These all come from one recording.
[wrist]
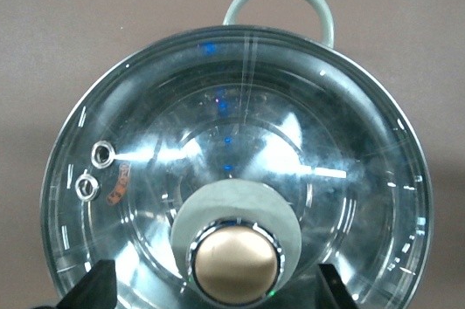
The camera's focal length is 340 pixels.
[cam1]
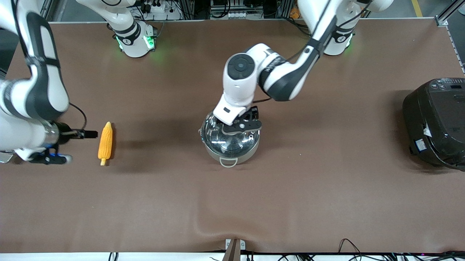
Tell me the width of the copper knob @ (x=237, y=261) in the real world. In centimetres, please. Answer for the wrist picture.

3.6 centimetres

